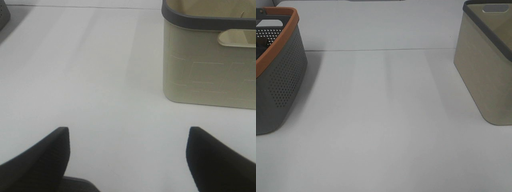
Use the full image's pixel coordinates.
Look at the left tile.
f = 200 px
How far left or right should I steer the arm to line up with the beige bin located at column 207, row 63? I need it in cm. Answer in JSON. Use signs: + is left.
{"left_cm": -13.3}
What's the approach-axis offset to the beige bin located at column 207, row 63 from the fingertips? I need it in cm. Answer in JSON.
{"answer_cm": 21.2}
